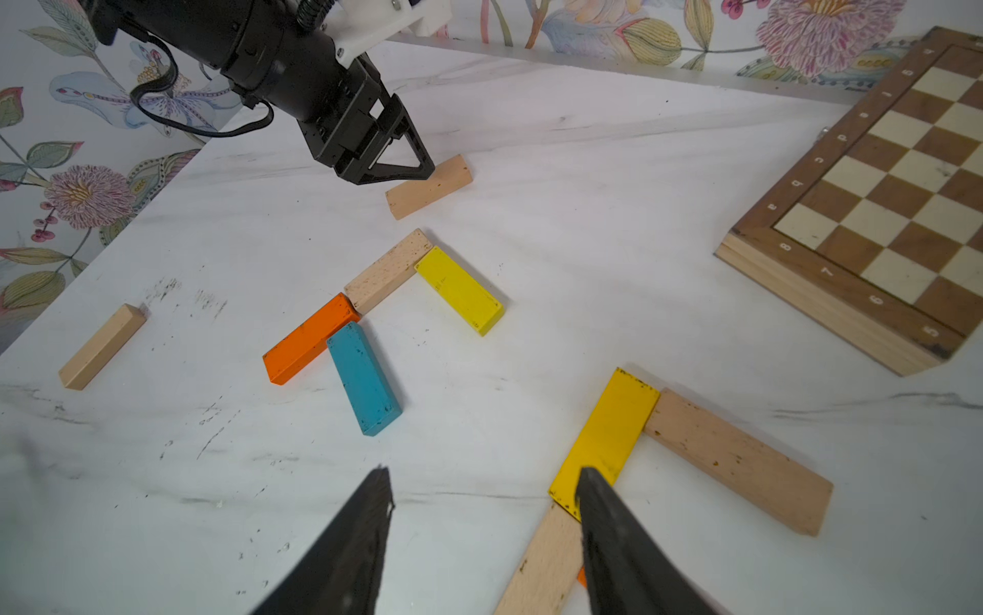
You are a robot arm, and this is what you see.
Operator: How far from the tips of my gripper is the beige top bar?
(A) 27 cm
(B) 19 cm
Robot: (B) 19 cm
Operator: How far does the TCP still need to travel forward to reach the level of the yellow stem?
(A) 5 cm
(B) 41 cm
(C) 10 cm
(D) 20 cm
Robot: (C) 10 cm
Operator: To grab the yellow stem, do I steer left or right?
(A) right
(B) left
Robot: (A) right
